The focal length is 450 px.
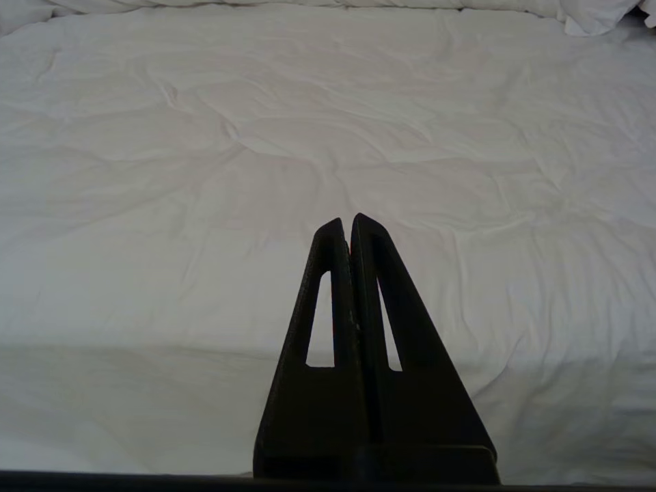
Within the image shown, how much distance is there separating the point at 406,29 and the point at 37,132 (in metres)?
0.828

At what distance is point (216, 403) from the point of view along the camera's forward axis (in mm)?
469

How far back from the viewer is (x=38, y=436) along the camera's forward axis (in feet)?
1.656

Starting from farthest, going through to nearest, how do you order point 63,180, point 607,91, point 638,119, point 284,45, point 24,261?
point 284,45
point 607,91
point 638,119
point 63,180
point 24,261

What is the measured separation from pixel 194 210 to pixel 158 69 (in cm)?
50.8

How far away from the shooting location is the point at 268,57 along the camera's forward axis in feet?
3.088

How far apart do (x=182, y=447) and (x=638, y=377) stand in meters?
0.493

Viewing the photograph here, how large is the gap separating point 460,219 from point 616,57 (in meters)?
0.679

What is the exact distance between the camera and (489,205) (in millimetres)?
558

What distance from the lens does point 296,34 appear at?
1047 millimetres

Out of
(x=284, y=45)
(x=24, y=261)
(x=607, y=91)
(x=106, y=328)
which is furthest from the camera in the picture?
(x=284, y=45)

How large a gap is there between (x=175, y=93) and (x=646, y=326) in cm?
78.7

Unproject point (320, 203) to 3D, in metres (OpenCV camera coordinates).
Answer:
(-0.010, -0.053, 0.557)

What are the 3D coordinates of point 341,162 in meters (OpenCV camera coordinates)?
(0.018, -0.118, 0.630)

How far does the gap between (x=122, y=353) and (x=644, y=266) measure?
0.554m

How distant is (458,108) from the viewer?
2.493ft

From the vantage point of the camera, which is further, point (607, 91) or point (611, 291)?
point (607, 91)

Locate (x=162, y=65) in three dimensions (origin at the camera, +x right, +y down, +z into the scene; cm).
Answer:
(-34.5, -37.7, 90.6)

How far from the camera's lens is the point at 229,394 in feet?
1.518

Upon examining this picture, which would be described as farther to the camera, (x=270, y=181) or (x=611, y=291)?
(x=270, y=181)

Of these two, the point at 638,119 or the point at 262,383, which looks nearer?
the point at 262,383

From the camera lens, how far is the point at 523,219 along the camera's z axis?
1.763 ft

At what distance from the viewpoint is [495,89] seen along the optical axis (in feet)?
2.669
